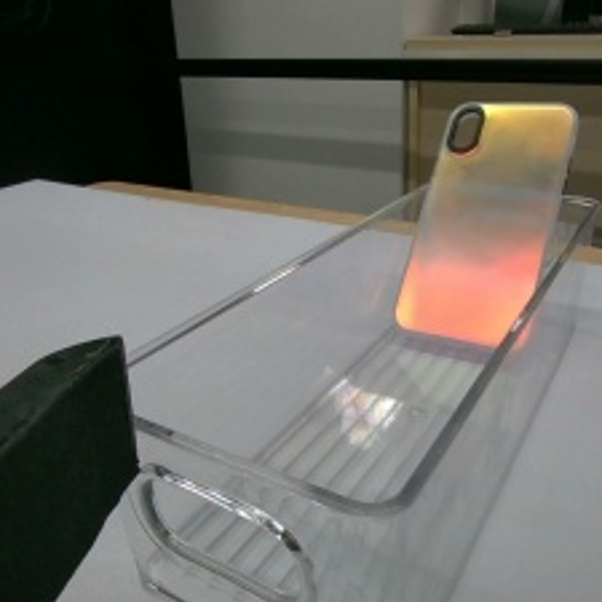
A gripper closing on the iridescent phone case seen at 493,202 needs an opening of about 68 mm.
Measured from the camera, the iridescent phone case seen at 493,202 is 317 mm away.
